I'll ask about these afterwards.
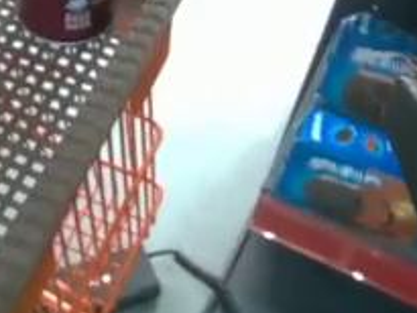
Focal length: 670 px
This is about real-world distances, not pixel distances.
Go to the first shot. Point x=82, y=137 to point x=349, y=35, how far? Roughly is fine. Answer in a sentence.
The actual distance between point x=82, y=137 and point x=349, y=35 is close to 480 mm.
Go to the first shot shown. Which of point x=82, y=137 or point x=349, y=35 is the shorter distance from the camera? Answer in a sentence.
Comparing how far point x=82, y=137 and point x=349, y=35 are from the camera, the nearer is point x=82, y=137.
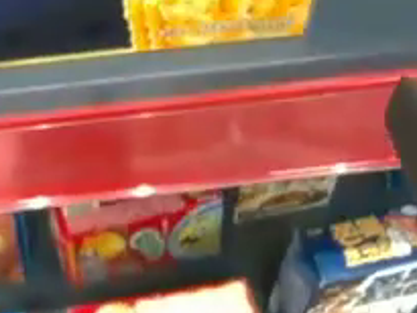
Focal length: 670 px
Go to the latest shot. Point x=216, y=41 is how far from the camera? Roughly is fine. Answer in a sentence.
In camera coordinates, point x=216, y=41 has a depth of 244 mm.
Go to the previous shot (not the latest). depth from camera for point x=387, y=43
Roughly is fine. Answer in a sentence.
From where the picture was taken, point x=387, y=43 is about 670 mm away.
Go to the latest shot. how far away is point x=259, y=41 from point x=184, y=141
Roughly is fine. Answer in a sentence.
Going straight from point x=184, y=141 to point x=259, y=41 covers 46 mm.
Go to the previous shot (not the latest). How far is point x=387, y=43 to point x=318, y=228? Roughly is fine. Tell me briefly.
Straight-line distance, point x=387, y=43 to point x=318, y=228: 187 mm.
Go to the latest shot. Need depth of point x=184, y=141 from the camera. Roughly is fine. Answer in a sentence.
From where the picture was taken, point x=184, y=141 is about 239 mm away.
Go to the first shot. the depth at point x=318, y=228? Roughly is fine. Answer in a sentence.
Point x=318, y=228 lies at roughly 646 mm from the camera.
